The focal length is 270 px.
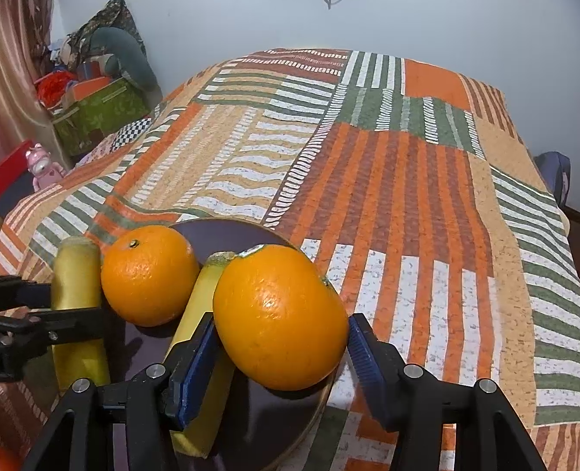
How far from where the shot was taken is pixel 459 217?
0.198 metres

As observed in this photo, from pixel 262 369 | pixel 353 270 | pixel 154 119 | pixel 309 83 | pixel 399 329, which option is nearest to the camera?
pixel 262 369

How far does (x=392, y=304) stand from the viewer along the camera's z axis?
14.9 centimetres

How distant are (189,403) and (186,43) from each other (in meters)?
1.497

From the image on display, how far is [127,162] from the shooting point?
1.153 ft

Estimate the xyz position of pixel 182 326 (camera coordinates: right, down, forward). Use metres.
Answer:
(-0.056, 0.046, 0.125)

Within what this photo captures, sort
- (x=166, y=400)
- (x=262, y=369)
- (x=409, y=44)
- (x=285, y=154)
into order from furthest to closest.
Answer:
1. (x=409, y=44)
2. (x=285, y=154)
3. (x=262, y=369)
4. (x=166, y=400)

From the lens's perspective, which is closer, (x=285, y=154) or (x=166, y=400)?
(x=166, y=400)

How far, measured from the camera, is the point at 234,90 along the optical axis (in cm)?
35.5

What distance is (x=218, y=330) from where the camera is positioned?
3.68 inches

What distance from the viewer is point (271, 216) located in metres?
0.216

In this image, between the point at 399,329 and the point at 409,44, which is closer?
the point at 399,329

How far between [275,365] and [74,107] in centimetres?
151.2

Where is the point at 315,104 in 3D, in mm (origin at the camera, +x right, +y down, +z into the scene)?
(36, -181, 337)

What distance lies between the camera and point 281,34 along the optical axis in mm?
934

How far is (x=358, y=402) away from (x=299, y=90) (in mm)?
384

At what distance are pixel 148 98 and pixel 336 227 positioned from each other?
1.608 metres

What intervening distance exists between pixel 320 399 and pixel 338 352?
37mm

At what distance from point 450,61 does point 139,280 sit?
49.49 inches

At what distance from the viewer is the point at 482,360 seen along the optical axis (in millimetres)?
115

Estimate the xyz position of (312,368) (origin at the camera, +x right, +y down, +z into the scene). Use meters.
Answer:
(0.008, 0.045, 0.084)

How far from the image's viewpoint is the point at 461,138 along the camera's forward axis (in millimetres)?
279
